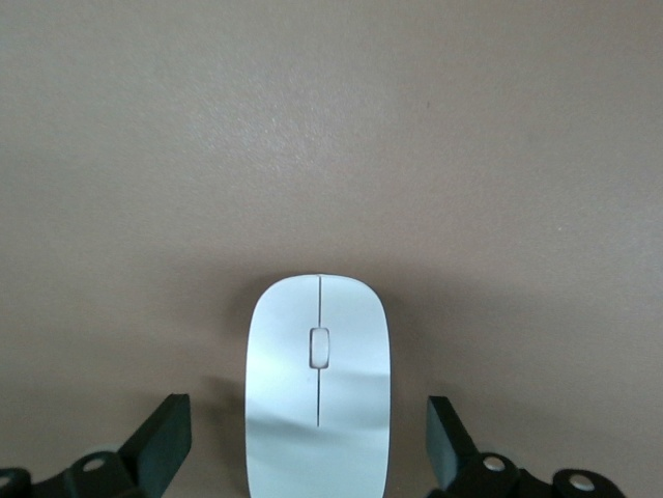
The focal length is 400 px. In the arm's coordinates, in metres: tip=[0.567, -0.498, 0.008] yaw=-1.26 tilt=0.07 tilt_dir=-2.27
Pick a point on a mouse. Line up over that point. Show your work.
Mouse: at (318, 370)
Going straight down, the gripper lands at: (309, 405)
Error right in the picture ~ 0.004 m
Error up in the picture ~ 0.016 m
Picture right, in the arm's axes = (cos(yaw), sin(yaw)) = (cos(-1.26), sin(-1.26)) = (0.306, -0.952)
Picture up, in the arm's axes = (-sin(yaw), cos(yaw)) = (0.952, 0.306)
Move = error right * picture right + error up * picture up = 0.004 * (0.306, -0.952) + 0.016 * (0.952, 0.306) = (0.016, 0.001) m
Target = tip + move = (0.567, -0.498) + (0.016, 0.001) = (0.583, -0.497) m
Length of the move = sqrt(0.016**2 + 0.001**2) = 0.016 m
Lined up before moving (within 0.02 m)? 0.016 < 0.02, so yes
